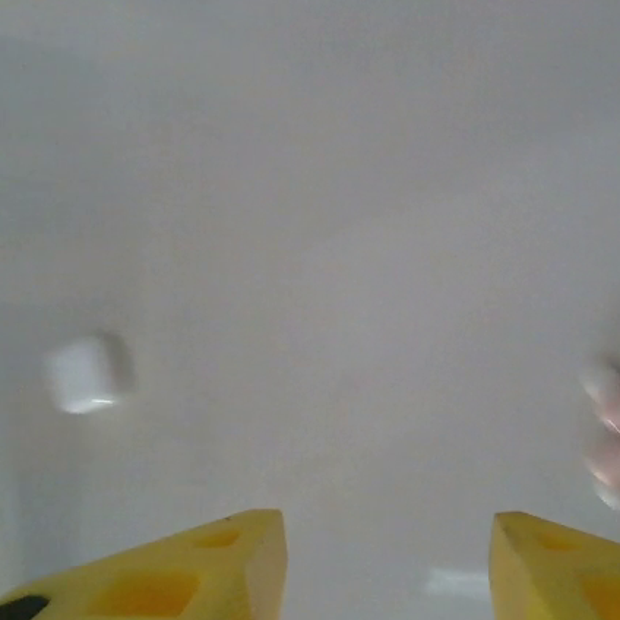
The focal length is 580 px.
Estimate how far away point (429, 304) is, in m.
0.236
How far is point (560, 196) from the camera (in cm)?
20.2
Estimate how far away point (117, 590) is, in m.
0.068
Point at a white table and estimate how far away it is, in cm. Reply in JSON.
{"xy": [383, 201], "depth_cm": 24.1}
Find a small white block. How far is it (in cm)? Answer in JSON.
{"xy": [87, 375], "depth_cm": 34.6}
